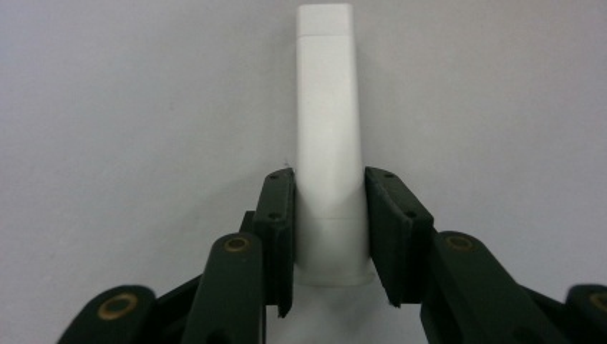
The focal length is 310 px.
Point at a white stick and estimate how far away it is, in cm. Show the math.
Position in the image: (331, 237)
Edge pixels: (298, 145), (360, 145)
Size in the image = 360 - 298 = 62 px
True size ~ 1.6 cm
Depth = focal length * true size / size in the image = 310 * 1.6 / 62 = 8.0 cm
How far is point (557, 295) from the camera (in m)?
0.108
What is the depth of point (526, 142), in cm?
11.7
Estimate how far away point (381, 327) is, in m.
0.106
